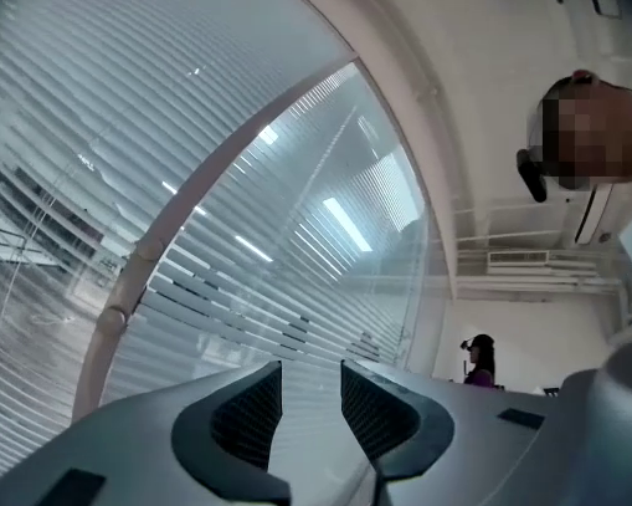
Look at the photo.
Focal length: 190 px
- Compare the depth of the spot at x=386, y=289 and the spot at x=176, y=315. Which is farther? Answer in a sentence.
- Of the pair the spot at x=386, y=289 and the spot at x=176, y=315, the one farther out is the spot at x=386, y=289.
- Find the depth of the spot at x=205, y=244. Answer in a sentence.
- The spot at x=205, y=244 appears at a camera distance of 0.213 m.
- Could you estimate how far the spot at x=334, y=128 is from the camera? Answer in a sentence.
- Seen from the camera, the spot at x=334, y=128 lies at a depth of 0.430 m.
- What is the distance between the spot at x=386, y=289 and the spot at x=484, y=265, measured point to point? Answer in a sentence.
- The vector from the spot at x=386, y=289 to the spot at x=484, y=265 has a length of 2.485 m.
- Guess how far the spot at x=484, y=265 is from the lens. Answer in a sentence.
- Looking through the camera, the spot at x=484, y=265 is about 2.039 m away.
